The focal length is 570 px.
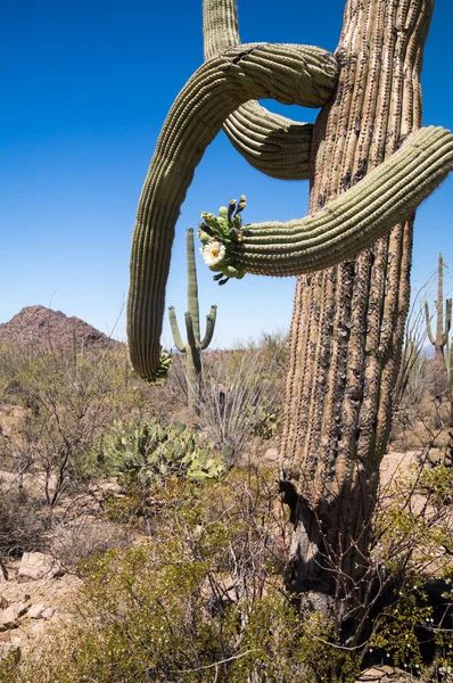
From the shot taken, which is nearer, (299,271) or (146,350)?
(299,271)

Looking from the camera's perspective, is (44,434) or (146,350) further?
(44,434)

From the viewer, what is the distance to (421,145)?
9.41ft

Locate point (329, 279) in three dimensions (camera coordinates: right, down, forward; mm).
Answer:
(575, -346, 3197)

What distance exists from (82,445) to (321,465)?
4.35m

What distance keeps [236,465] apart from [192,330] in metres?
3.93

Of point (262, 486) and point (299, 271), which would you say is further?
point (262, 486)

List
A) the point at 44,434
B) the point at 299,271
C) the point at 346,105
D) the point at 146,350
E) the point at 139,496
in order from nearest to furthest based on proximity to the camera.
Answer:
the point at 299,271
the point at 346,105
the point at 146,350
the point at 139,496
the point at 44,434

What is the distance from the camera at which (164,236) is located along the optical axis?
4148 millimetres

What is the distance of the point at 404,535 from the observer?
315 centimetres

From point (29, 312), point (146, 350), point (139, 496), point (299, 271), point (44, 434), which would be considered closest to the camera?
point (299, 271)

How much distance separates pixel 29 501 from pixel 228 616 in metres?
3.73

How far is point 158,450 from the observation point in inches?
259

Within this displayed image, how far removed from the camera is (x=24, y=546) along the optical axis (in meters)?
5.31

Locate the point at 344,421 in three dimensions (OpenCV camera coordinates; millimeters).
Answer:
(643, 438, 3123)

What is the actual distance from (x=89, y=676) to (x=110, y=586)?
0.49 meters

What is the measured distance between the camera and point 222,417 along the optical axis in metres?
8.85

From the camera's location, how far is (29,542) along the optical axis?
5340 millimetres

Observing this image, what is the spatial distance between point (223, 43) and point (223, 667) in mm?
4010

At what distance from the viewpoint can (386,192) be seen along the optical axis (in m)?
2.72

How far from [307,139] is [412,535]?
2.48 metres

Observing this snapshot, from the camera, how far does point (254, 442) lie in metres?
8.85

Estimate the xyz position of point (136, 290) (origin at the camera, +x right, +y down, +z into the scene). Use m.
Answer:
(-0.69, -0.38, 4.34)
